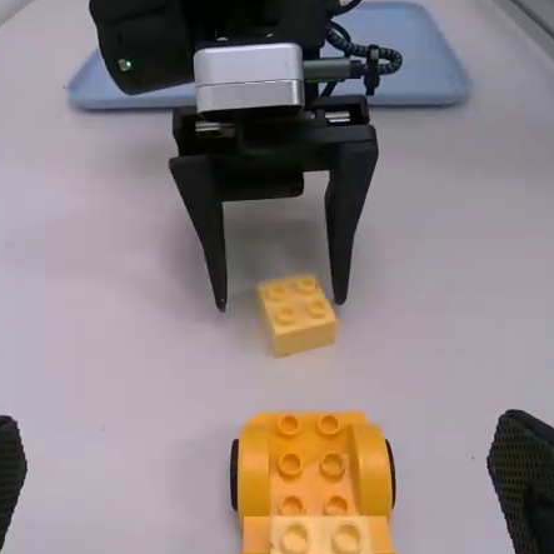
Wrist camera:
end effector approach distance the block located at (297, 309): 14.2 cm
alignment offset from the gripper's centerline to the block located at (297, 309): right by 2.0 cm / down by 5.7 cm
